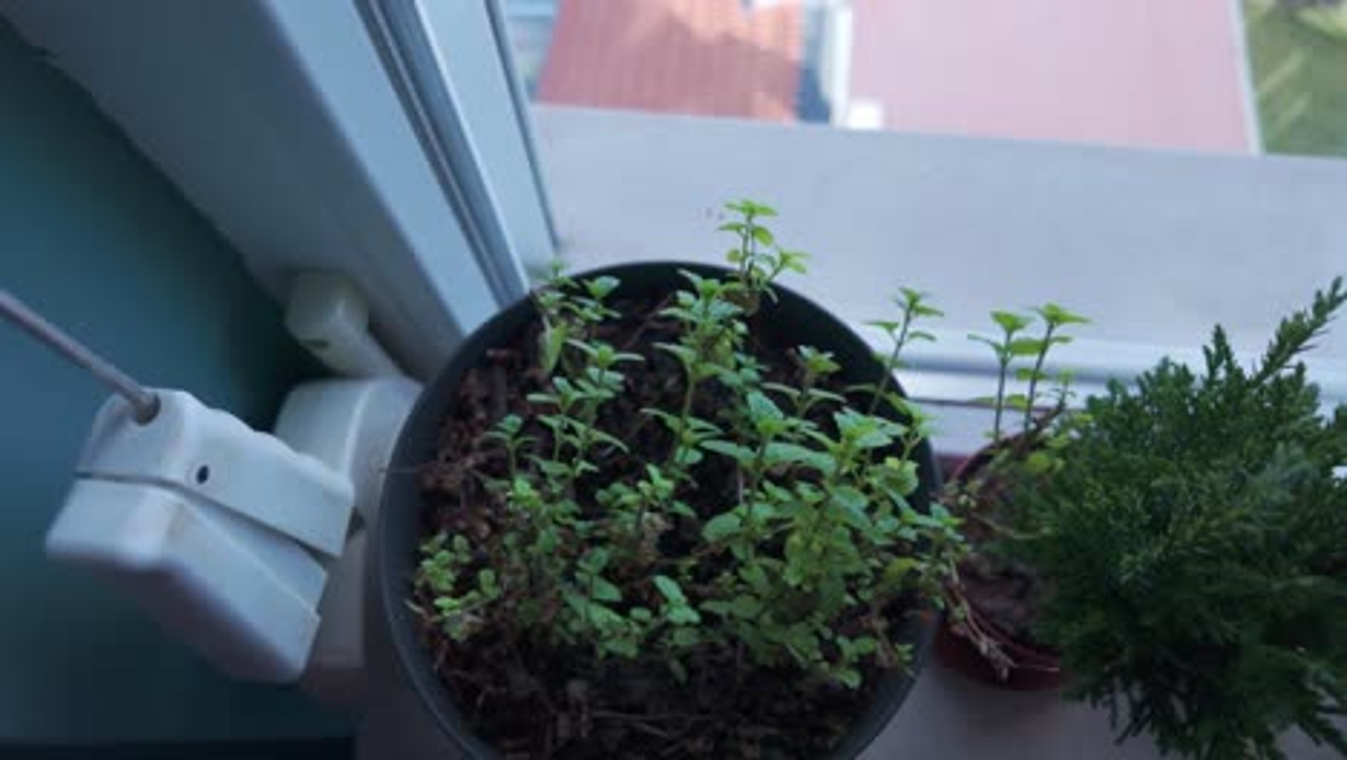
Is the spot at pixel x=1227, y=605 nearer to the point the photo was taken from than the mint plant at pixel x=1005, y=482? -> Yes
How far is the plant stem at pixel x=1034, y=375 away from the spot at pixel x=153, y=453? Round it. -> Around 0.23 m
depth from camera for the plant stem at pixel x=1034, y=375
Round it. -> Around 0.38 m
